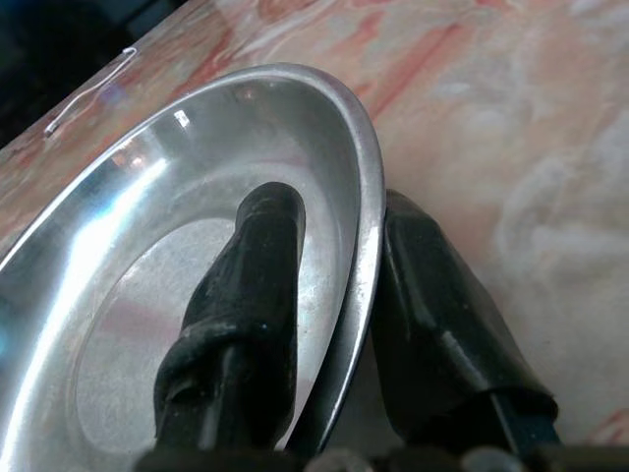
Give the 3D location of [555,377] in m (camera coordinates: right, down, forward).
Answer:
(0.054, 0.032, 0.088)

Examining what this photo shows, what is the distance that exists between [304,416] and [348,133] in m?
0.076

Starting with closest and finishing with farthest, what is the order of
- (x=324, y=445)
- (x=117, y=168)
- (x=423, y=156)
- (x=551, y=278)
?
(x=324, y=445)
(x=551, y=278)
(x=423, y=156)
(x=117, y=168)

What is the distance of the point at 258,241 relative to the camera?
7.0 centimetres

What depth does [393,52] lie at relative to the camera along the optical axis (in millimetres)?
210

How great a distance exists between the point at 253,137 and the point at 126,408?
116 mm

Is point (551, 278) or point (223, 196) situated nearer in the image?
point (551, 278)

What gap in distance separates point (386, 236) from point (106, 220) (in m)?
0.174

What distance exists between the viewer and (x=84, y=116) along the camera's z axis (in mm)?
527

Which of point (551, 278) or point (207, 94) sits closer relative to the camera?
point (551, 278)

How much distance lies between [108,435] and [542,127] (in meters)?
0.181

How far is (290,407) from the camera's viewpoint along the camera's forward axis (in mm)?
65

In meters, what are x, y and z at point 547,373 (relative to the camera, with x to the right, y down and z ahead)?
(0.053, 0.032, 0.090)

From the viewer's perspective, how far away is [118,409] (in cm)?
14.1

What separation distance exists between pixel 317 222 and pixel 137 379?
87 mm

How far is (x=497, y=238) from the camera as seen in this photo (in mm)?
115

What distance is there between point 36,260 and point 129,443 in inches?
4.32

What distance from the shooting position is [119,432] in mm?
135

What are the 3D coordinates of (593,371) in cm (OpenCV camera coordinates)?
(6.1, 3.0, 8.6)

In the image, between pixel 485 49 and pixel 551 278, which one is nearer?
pixel 551 278

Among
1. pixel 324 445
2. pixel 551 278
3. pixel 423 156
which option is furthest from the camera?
pixel 423 156

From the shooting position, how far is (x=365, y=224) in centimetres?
7.7

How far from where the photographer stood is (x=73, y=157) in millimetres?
378
